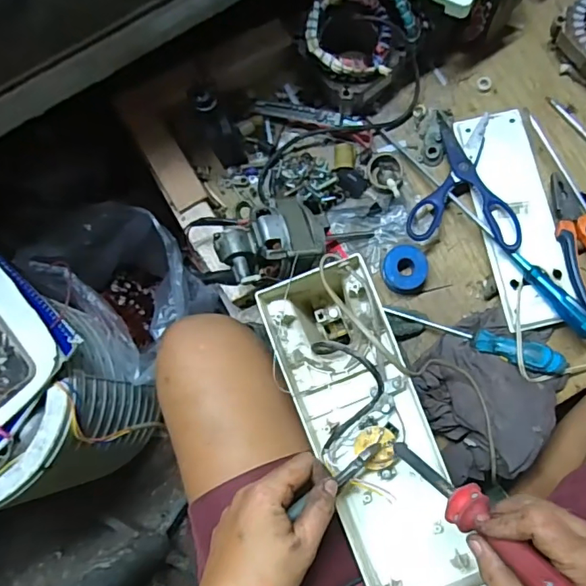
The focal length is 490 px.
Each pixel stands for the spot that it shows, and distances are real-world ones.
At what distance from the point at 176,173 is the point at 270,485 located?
0.417m

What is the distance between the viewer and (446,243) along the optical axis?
60.9 centimetres

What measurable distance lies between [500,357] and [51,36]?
0.639m

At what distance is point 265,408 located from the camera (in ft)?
1.459

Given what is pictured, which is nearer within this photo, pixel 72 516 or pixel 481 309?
pixel 481 309

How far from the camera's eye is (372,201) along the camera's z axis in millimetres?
619

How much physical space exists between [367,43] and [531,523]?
0.585m

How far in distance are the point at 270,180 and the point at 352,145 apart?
0.112 m

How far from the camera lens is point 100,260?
0.775m

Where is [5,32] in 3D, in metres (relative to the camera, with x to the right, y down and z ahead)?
(-0.299, -0.276, 0.638)

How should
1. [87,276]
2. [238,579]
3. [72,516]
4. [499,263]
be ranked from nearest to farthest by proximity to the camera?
[238,579] → [499,263] → [87,276] → [72,516]

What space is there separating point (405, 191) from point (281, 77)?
22.4cm

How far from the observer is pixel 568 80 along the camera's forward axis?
2.040 feet

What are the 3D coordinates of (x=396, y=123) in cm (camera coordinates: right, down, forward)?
(13.8, -21.5, 64.2)

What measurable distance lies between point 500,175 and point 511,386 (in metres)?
0.268

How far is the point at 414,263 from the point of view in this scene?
580 mm

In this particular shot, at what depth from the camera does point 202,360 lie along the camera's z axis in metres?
0.452

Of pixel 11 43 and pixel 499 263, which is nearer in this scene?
pixel 499 263

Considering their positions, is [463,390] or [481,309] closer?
[463,390]

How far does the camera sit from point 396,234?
0.611 meters

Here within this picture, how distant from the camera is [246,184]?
652mm

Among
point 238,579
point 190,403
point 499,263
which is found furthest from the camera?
point 499,263

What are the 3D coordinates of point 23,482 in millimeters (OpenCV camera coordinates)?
(-292, 216, 589)
